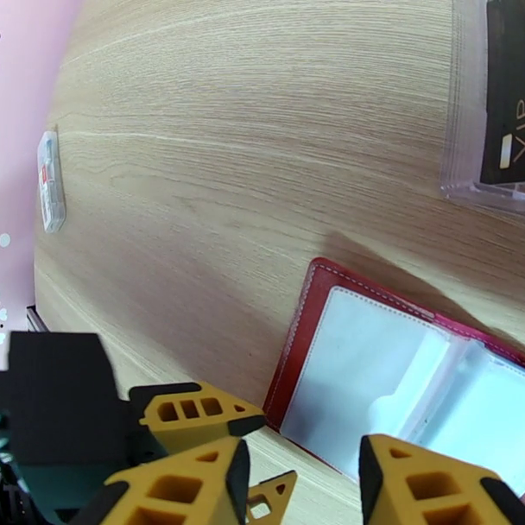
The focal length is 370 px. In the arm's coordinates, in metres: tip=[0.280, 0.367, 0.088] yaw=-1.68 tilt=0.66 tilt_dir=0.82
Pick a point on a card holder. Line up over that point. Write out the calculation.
Card holder: pixel (426, 398)
Going straight down, the gripper lands at: (389, 371)
Gap right in the picture ≈ 0.017 m
Gap up in the picture ≈ -0.011 m
Picture right, in the arm's axes = (cos(yaw), sin(yaw)) = (cos(-1.68), sin(-1.68)) = (-0.109, -0.994)
Picture up, in the arm's axes = (-sin(yaw), cos(yaw)) = (0.994, -0.109)
Move = gap right * picture right + gap up * picture up = 0.017 * (-0.109, -0.994) + (-0.011) * (0.994, -0.109) = (-0.013, -0.016) m
Target = tip + move = (0.280, 0.367) + (-0.013, -0.016) = (0.267, 0.351) m
Length of the move = sqrt((-0.013)^2 + (-0.016)^2) = 0.021 m
Lined up before the move (within 0.02 m)? 0.021 >= 0.02, so no
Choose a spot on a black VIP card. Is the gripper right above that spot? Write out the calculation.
Black VIP card: pixel (509, 96)
Going straight down, the gripper lands at: (389, 371)
Gap right in the picture ≈ 0.049 m
Gap up in the picture ≈ 0.100 m
Picture right, in the arm's axes = (cos(yaw), sin(yaw)) = (cos(-1.68), sin(-1.68)) = (-0.109, -0.994)
Picture up, in the arm's axes = (-sin(yaw), cos(yaw)) = (0.994, -0.109)
Move = gap right * picture right + gap up * picture up = 0.049 * (-0.109, -0.994) + 0.100 * (0.994, -0.109) = (0.094, -0.060) m
Target = tip + move = (0.280, 0.367) + (0.094, -0.060) = (0.374, 0.307) m
Length of the move = sqrt(0.094^2 + (-0.060)^2) = 0.112 m
Lined up (within 0.02 m)? 0.112 >= 0.02, so no
